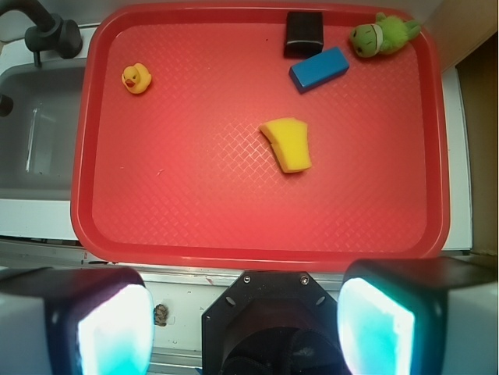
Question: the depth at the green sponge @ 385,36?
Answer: 0.262 m, roughly.

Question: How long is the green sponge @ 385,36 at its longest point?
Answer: around 0.063 m

